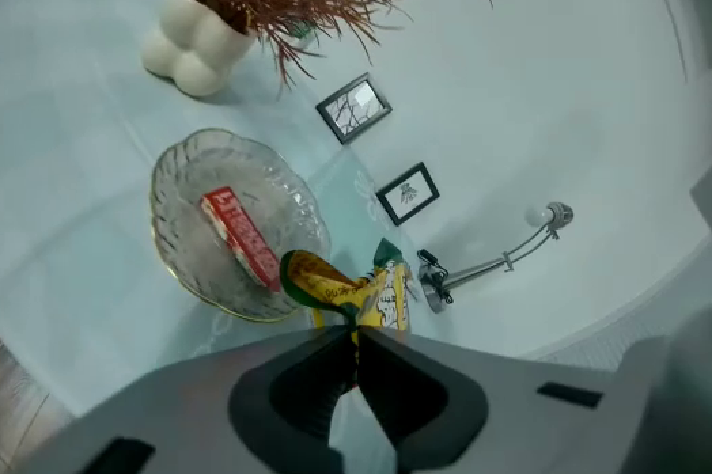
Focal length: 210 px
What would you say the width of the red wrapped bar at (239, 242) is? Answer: Roughly 2.4cm
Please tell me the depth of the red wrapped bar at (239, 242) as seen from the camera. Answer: Roughly 13.5cm
